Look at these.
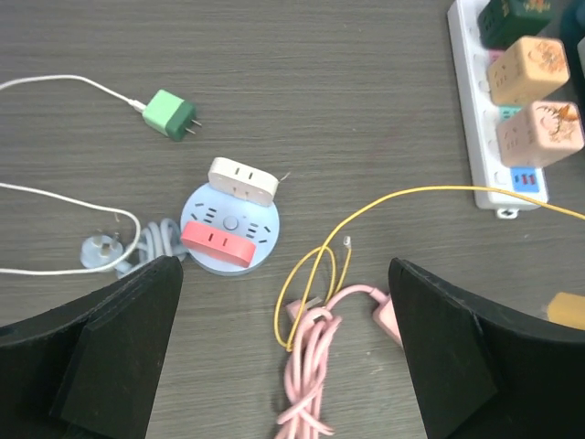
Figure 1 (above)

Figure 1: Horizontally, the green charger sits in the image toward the left.
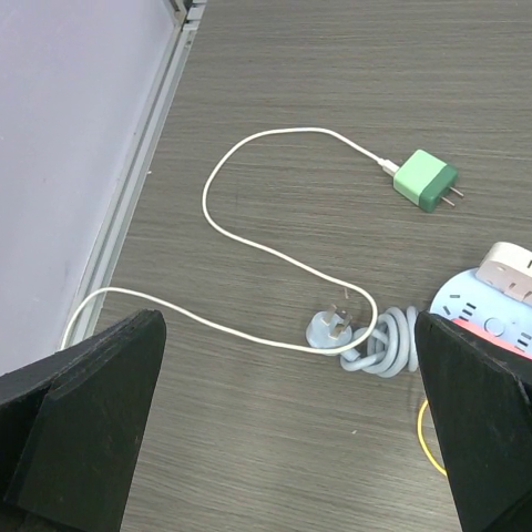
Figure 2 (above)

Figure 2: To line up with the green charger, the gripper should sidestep right.
